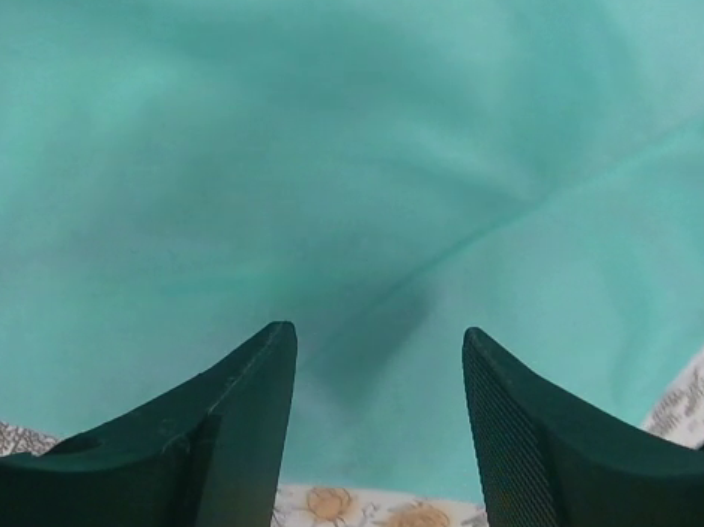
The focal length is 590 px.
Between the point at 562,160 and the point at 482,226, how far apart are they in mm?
28

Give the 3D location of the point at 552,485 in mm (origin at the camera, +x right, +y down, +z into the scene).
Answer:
(24, 27, 69)

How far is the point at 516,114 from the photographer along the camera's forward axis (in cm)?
14.8

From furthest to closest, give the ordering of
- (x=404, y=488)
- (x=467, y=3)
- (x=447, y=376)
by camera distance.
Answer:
1. (x=404, y=488)
2. (x=447, y=376)
3. (x=467, y=3)

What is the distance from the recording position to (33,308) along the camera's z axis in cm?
16.8

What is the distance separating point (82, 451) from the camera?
70 millimetres

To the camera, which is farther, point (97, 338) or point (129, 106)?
point (97, 338)

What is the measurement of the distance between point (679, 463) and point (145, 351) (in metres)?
0.152

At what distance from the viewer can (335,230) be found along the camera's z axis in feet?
0.531

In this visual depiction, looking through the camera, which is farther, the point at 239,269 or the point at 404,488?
the point at 404,488

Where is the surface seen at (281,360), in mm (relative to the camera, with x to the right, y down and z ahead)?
(-16, 22, 133)

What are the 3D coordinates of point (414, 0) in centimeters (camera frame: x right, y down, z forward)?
(1.4, -6.0, 13.3)

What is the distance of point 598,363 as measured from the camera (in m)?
0.194

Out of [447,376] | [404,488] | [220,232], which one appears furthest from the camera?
[404,488]

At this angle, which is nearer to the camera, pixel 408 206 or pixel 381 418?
pixel 408 206

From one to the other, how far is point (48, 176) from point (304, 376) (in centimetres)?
9.2

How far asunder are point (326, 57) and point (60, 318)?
105mm

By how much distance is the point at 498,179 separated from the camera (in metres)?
0.157

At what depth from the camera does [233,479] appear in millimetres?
92

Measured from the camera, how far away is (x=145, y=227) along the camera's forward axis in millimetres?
157

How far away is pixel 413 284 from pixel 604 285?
61mm

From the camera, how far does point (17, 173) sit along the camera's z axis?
0.148 meters
